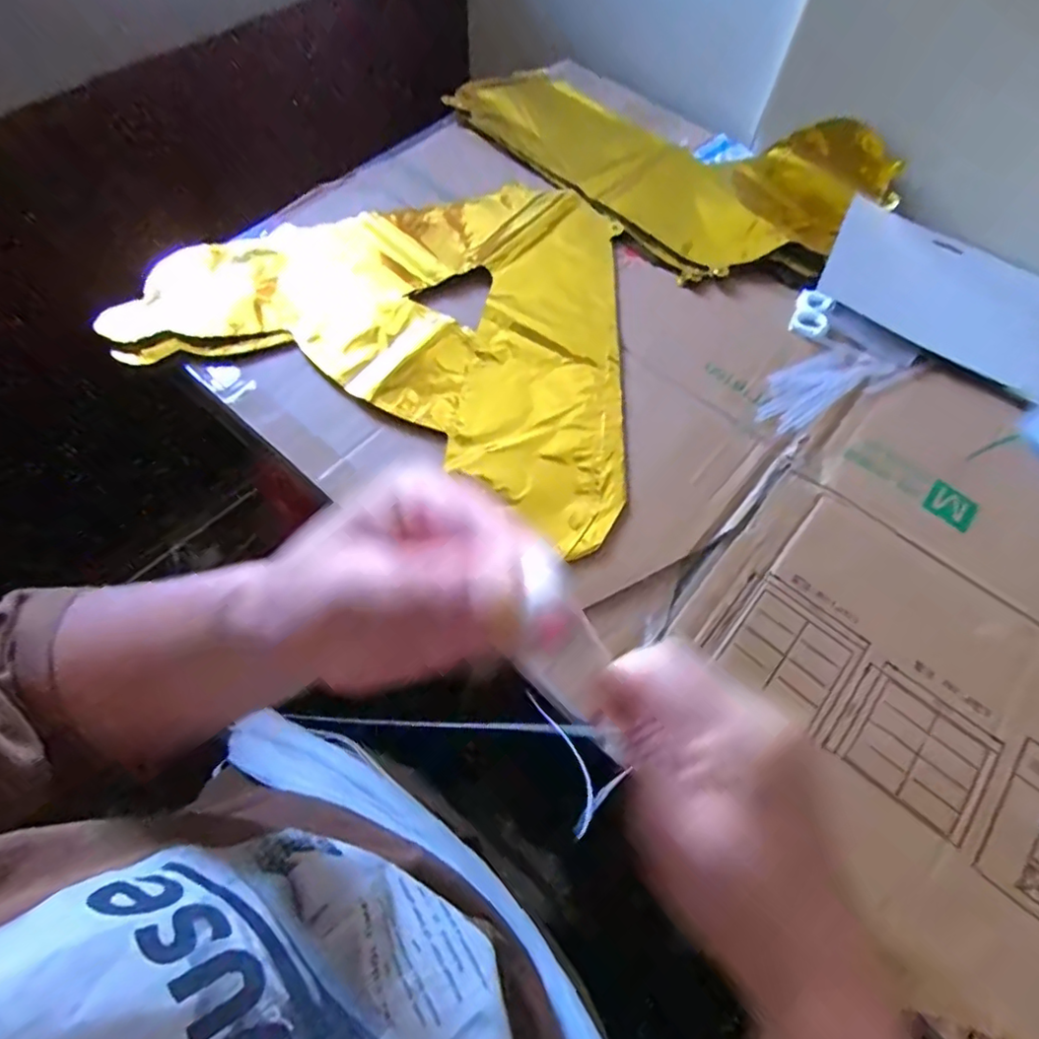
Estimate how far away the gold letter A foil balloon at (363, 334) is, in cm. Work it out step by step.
Opposite edges: (100, 313), (607, 537)
Real size ≈ 44.7 cm
Size in the image = √((607 - 100)² + (537 - 313)²) = 554 px
Focal length ≈ 600 px
Distance from the camera = focal length × real size / size in the image = 600 × 44.7 / 554 = 48.4 cm
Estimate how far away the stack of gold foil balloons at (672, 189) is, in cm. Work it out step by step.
Opposite edges: (443, 101), (901, 170)
Real size ≈ 44.7 cm
Size in the image = √((901 - 443)² + (170 - 101)²) = 463 px
Distance from the camera = focal length × real size / size in the image = 600 × 44.7 / 463 = 57.9 cm
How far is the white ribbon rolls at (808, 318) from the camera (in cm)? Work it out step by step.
Opposite edges: (819, 292), (805, 338)
Real size ≈ 4.1 cm
Size in the image = √((819 - 805)² + (338 - 292)²) = 48 px
Distance from the camera = focal length × real size / size in the image = 600 × 4.1 / 48 = 51.2 cm
